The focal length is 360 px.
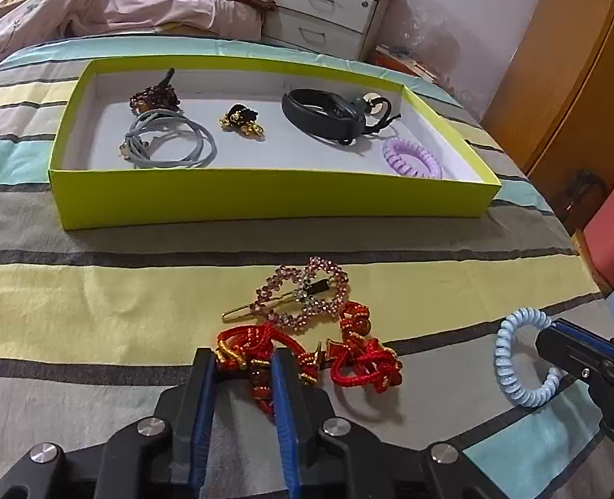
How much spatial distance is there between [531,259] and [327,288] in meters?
0.199

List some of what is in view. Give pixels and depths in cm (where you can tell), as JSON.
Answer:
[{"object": "black band", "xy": [316, 117]}, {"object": "white nightstand", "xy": [325, 16], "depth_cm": 107.8}, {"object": "purple coil tie", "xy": [411, 157]}, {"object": "yellow-green tray", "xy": [267, 203], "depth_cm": 17.0}, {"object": "red knotted ornament", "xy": [359, 362]}, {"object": "pink heart hair clip", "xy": [302, 296], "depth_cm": 14.8}]

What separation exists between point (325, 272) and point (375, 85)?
229 millimetres

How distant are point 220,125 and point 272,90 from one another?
79 millimetres

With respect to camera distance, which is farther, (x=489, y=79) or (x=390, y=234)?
(x=489, y=79)

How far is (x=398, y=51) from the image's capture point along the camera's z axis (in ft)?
4.606

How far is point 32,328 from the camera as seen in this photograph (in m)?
0.103

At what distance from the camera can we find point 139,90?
0.751 ft

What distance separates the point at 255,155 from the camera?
0.696 ft

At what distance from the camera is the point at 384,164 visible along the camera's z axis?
0.252m

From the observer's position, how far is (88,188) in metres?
0.125

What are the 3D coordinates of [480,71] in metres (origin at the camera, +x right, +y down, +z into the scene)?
(0.860, -0.835, 1.392)

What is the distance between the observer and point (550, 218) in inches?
12.31

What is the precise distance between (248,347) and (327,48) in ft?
4.294

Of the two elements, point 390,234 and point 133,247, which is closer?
point 133,247

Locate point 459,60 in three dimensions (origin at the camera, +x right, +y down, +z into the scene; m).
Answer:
(0.749, -0.878, 1.394)

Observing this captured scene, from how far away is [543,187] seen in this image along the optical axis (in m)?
0.875
